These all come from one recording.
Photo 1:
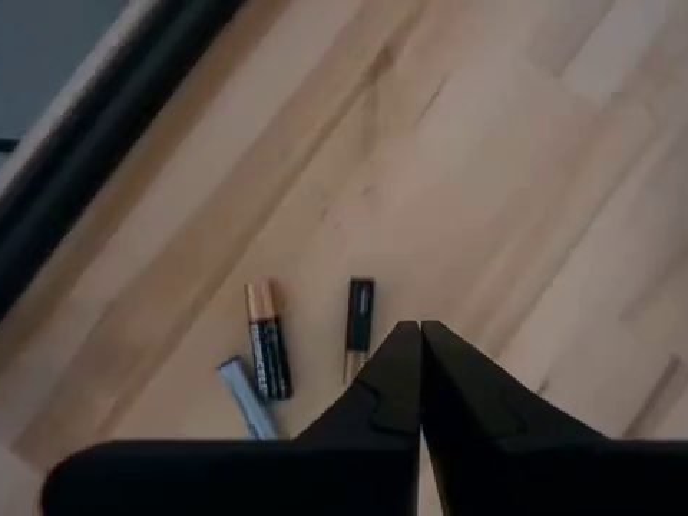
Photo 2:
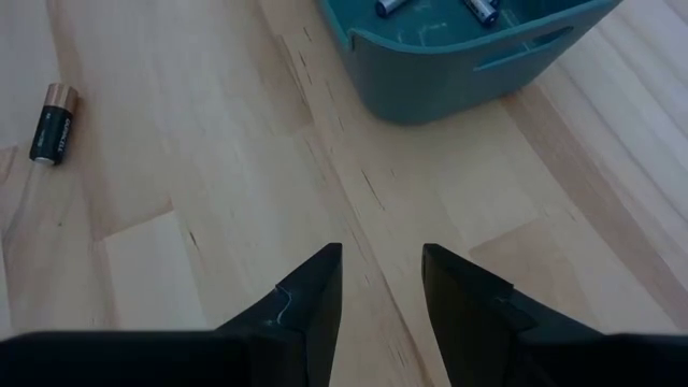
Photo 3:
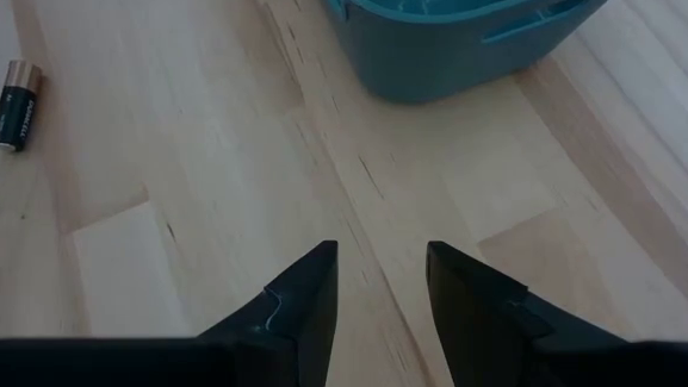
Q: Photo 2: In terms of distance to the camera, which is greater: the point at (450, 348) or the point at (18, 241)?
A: the point at (18, 241)
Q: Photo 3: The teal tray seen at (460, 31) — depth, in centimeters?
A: around 13.7 cm
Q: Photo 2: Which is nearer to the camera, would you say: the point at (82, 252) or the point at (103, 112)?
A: the point at (82, 252)
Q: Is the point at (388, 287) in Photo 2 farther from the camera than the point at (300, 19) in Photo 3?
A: no
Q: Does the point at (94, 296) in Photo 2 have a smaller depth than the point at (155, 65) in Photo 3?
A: yes
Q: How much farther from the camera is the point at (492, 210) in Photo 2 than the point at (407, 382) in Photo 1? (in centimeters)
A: 11.9 cm
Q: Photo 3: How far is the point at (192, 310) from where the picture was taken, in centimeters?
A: around 17.7 cm
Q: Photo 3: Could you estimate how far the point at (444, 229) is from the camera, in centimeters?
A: around 18.7 cm
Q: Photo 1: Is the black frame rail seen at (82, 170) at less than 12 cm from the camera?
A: no
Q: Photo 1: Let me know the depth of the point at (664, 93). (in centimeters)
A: around 19.1 cm
